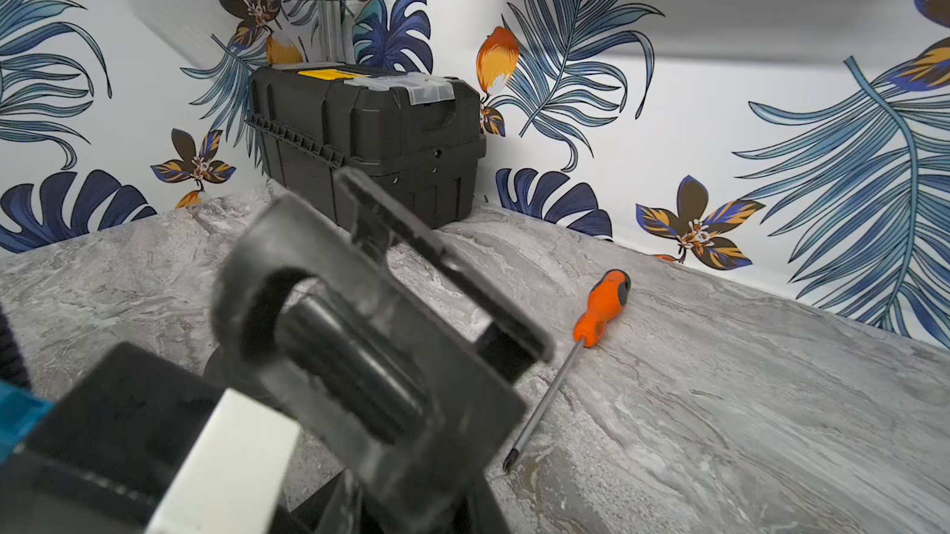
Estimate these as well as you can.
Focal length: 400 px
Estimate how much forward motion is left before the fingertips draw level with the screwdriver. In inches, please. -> Roughly 11 in.
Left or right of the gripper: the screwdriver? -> Right.
